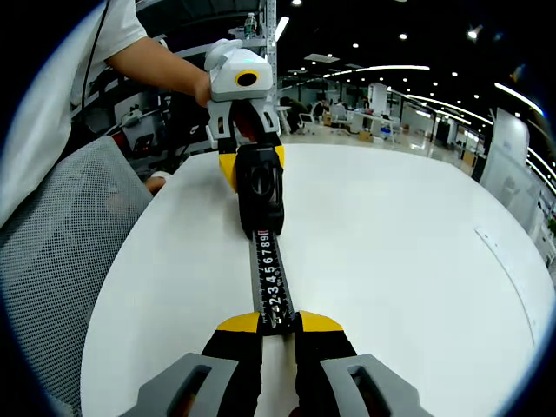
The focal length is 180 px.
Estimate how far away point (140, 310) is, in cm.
11.7
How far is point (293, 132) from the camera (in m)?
4.177
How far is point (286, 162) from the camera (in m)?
0.406
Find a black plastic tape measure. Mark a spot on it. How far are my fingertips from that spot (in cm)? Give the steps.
Where the fingertips would meet: pixel (286, 303), depth ≈ 12.5 cm
Black plastic tape measure: pixel (276, 310), depth ≈ 11.2 cm
Ahead = object depth − fingertip depth = 11.2 − 12.5 = -1.3 cm
Right of the fingertips ≈ -0.7 cm
Down from the fingertips ≈ -0.1 cm
Total distance = √(ahead² + right² + down²) = √((-1.3)² + (-0.7)² + (-0.1)²) = 1.5 cm
